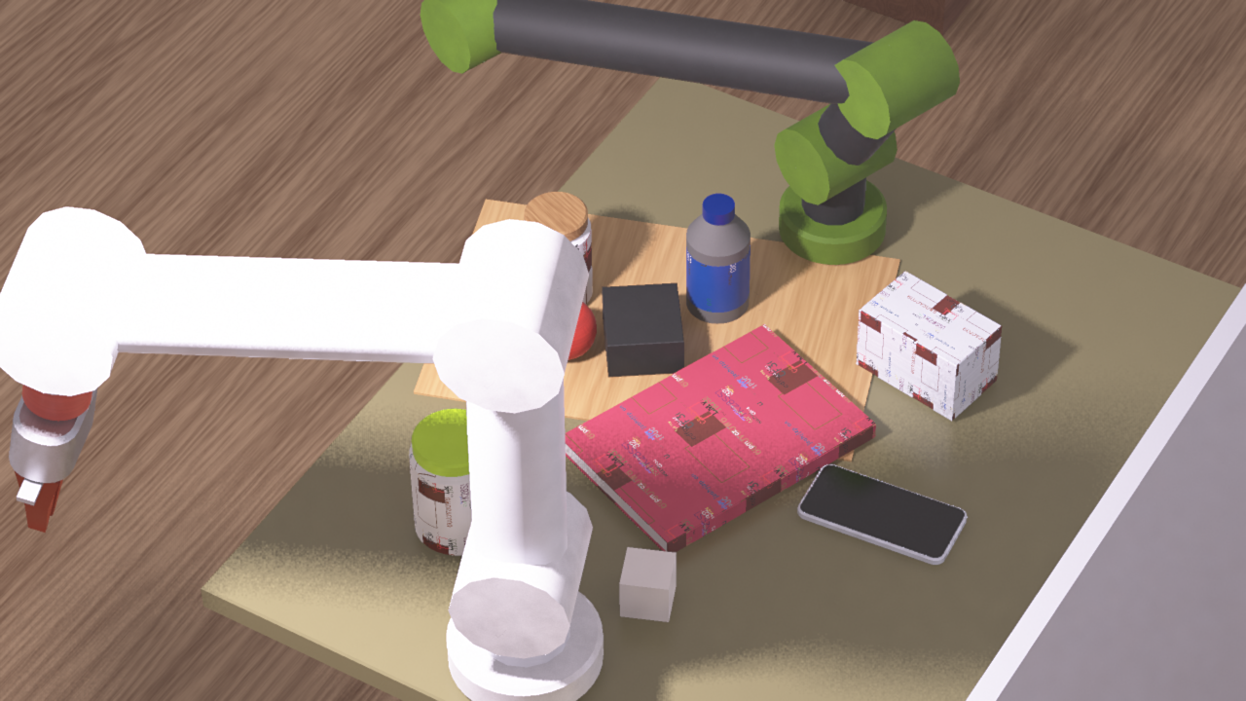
Looking at this photo, what's the depth of the box located at (928, 345)? Around 3.07 m.
What's nearer the camera in this picture, pixel (561, 266) or the bottle located at (717, 262)? Pixel (561, 266).
What's the as-the-crow-flies distance from pixel (698, 227) to the bottle located at (717, 262)? Around 0.04 m.
